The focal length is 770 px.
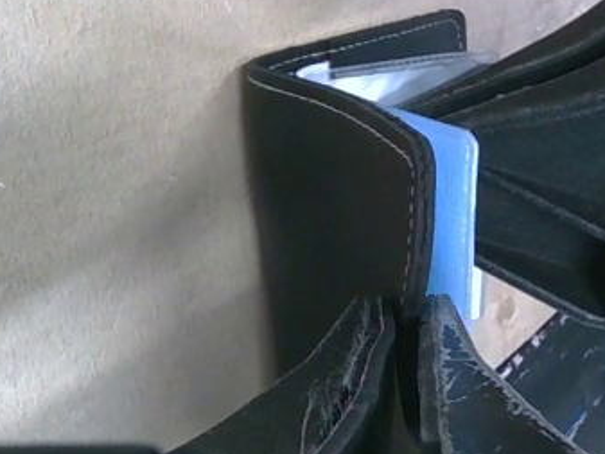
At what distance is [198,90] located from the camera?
17.5 centimetres

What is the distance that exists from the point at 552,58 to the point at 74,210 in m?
0.110

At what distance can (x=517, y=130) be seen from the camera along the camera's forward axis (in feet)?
0.553

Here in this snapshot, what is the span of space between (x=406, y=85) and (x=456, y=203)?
0.080 m

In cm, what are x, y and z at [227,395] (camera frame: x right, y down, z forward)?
(-1.8, 4.2, 20.4)

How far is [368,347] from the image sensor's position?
0.114 meters

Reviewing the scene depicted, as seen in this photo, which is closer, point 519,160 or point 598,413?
point 519,160

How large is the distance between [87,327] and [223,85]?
0.059 m

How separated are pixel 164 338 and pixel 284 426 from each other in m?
0.104

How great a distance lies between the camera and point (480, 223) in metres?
0.186

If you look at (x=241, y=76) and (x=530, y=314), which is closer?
(x=241, y=76)

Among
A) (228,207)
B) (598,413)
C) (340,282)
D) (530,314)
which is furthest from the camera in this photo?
(598,413)

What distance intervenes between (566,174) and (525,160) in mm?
10

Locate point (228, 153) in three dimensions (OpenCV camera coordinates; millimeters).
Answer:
(-16, -17, 185)

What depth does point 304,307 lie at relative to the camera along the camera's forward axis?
0.188 meters

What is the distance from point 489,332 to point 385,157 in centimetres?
16.7

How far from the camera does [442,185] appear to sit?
0.452 feet

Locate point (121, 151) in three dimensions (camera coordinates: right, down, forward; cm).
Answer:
(-3.6, -1.6, 16.7)

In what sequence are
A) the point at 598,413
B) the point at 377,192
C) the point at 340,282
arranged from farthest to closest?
1. the point at 598,413
2. the point at 340,282
3. the point at 377,192

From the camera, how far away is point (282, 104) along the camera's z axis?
0.169 m

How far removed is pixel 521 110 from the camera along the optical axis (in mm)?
165

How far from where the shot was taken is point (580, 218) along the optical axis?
172mm

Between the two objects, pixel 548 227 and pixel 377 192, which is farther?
pixel 548 227
